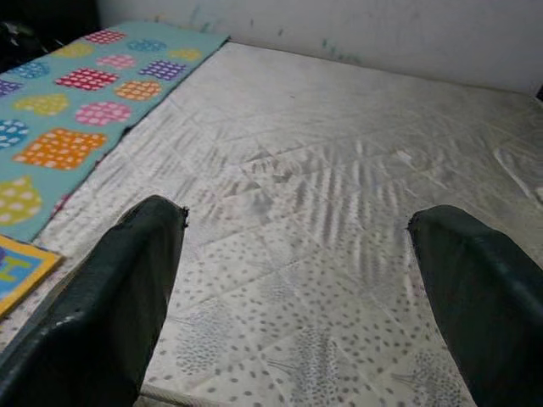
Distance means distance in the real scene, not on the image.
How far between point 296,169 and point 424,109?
603 millimetres

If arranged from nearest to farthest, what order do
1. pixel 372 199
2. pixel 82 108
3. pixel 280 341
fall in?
pixel 280 341 < pixel 372 199 < pixel 82 108

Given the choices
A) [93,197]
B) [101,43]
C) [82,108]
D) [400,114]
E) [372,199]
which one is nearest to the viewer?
[93,197]

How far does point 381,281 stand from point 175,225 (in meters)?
0.516

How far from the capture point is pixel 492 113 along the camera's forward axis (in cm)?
115.9

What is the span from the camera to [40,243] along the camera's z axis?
0.534 m

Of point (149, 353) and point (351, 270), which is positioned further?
point (351, 270)

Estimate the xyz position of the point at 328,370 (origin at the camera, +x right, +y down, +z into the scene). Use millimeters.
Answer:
(72, 211, 432)

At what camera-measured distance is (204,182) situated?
0.689 m

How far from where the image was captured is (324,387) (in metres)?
0.416

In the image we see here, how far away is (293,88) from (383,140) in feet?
1.175

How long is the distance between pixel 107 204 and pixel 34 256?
0.139 metres

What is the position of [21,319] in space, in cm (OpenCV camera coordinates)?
(-31.6, 14.9, 44.1)

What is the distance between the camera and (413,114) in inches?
42.14

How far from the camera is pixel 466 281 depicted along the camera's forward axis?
2.99 inches

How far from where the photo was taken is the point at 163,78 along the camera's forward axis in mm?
1038

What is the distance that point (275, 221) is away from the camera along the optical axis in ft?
2.055

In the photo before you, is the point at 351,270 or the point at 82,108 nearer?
the point at 351,270

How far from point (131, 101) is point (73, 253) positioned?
0.517 meters

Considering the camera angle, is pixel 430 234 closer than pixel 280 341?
Yes

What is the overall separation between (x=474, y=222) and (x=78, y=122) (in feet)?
2.931

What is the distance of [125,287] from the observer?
6.3 cm

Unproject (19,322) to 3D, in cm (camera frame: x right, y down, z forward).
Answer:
(-31.7, 15.2, 43.8)
